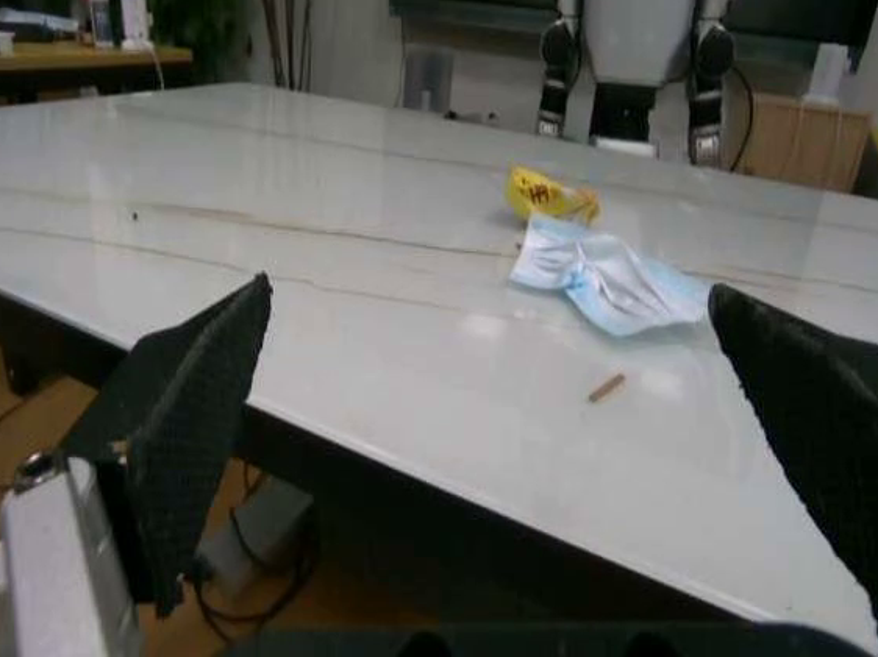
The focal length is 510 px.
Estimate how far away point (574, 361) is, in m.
0.303
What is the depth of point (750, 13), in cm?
191.3
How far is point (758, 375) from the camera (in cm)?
10.3
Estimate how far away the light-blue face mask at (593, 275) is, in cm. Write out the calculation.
Real span ≈ 13.7 cm
Edges: (525, 241), (687, 322)
Span in the image = √((687 - 525)² + (322 - 241)²) = 181 px
Distance = focal length × real span / span in the image = 510 × 13.7 / 181 = 38.6 cm
